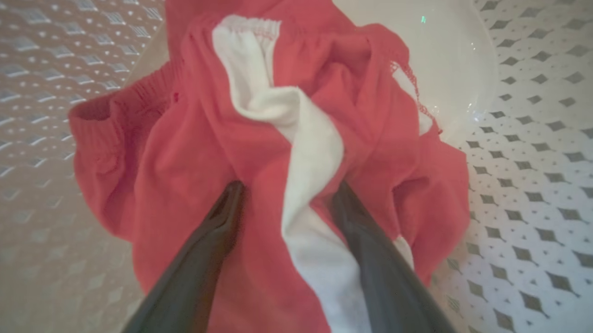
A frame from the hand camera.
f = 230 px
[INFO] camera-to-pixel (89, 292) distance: 21.1 cm.
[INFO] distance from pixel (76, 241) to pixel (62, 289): 6.9 cm.
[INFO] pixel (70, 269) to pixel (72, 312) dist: 6.0 cm.
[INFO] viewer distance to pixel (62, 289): 21.1 cm.
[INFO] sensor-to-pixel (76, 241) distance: 19.4 cm.
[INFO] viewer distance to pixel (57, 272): 20.5 cm.
